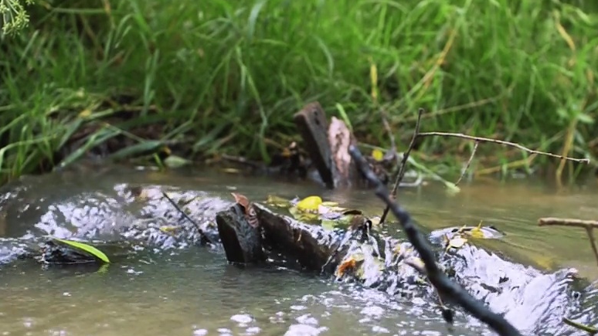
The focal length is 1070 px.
The spot at [40, 72] lies at roughly 2.28 m from the camera.
Measured from the camera, the floating leaf near [84, 249] is 1.57 m away.
Comparing how far the spot at [86, 110] and the spot at [339, 259] are from the camera, the farther is the spot at [86, 110].
The camera is separated from the spot at [25, 83] by 2.28 m.
From the spot at [86, 110] to the floating leaf near [84, 249] it is 0.82 m.
